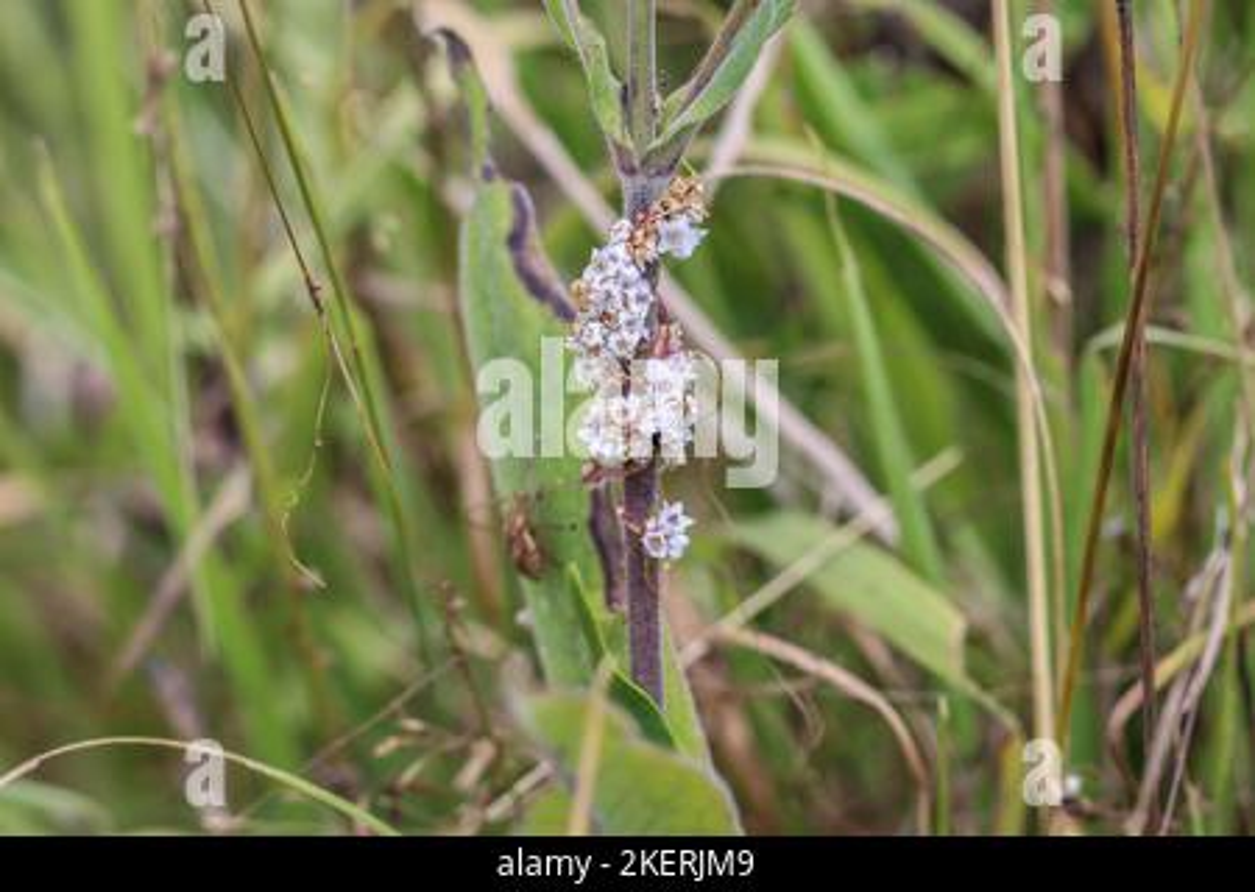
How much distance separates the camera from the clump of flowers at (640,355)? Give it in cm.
about 32.8 cm
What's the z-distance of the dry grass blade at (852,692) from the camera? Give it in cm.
about 41.3 cm
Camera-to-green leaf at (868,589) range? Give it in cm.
about 45.7 cm
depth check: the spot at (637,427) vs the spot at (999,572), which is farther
the spot at (999,572)
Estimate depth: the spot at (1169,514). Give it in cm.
about 47.3 cm
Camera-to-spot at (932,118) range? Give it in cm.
about 56.0 cm
